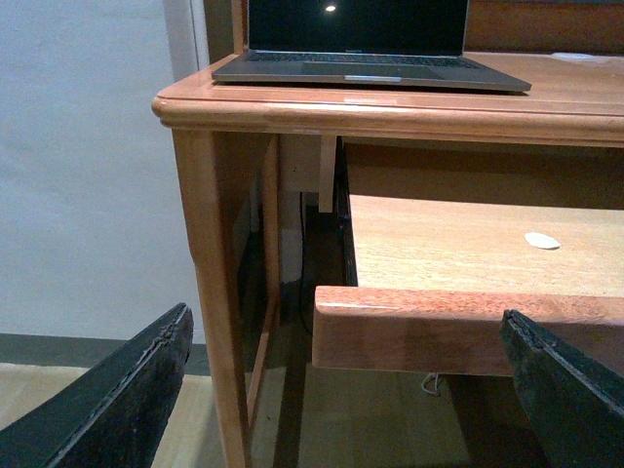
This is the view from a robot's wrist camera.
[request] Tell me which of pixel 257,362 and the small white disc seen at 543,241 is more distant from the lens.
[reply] Pixel 257,362
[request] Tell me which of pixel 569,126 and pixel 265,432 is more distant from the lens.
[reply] Pixel 265,432
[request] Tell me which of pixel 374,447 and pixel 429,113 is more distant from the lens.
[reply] Pixel 374,447
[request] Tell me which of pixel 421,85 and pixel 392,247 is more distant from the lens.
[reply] Pixel 421,85
